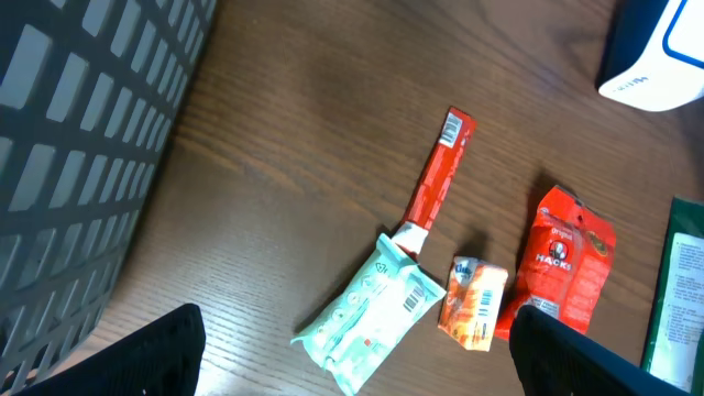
[request] What's the depth of the point at [325, 274] in this frame? (in cm)
[reply] 33.9
[request] What's the depth of the point at [263, 378] in this frame? (in cm)
[reply] 33.1
[request] What's the depth of the point at [11, 282] in this frame? (in cm)
[reply] 14.3
[request] What's the depth of the point at [89, 30] in this frame? (in cm)
[reply] 13.5
[request] What's the depth of the point at [686, 341] in this frame? (in cm)
[reply] 38.5
[request] What's the depth of the point at [110, 249] in this frame? (in cm)
[reply] 23.9
[request] Estimate, in the real 3D scene, the distance from the point at [263, 378] to the point at [471, 36]. (in cm)
[reply] 39.2
